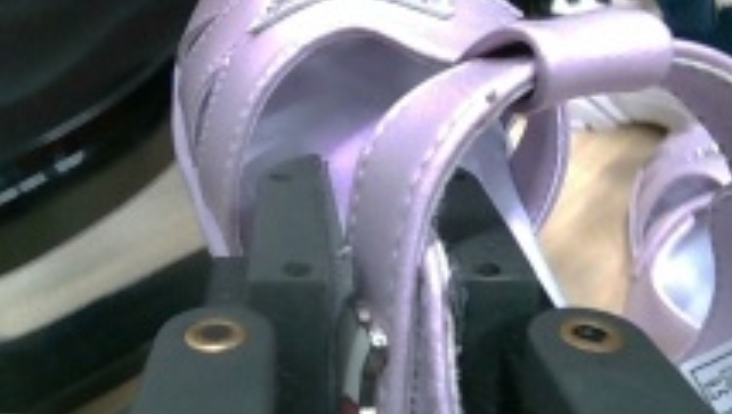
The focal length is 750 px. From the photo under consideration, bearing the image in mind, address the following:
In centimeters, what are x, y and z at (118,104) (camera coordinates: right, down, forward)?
(-5.8, -2.4, 16.9)

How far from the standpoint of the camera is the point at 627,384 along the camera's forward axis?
6.8 cm

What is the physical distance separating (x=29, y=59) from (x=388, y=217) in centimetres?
13.6

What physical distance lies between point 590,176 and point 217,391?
1.046 ft

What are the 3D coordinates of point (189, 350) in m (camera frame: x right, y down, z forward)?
(-0.017, 0.014, 0.070)

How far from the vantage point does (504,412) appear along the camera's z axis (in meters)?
0.082

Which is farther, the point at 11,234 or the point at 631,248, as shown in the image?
the point at 631,248

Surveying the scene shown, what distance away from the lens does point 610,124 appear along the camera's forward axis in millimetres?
389

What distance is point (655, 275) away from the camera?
0.243 meters

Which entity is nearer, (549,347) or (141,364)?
(549,347)

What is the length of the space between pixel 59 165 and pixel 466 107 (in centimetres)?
10.8

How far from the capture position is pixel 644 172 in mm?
330

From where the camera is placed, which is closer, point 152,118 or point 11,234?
point 11,234

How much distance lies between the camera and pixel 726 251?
4.48 inches

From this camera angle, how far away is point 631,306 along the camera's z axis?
25.1cm

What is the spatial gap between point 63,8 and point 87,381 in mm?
116

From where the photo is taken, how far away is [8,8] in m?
0.188

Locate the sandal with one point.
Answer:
(336, 18)
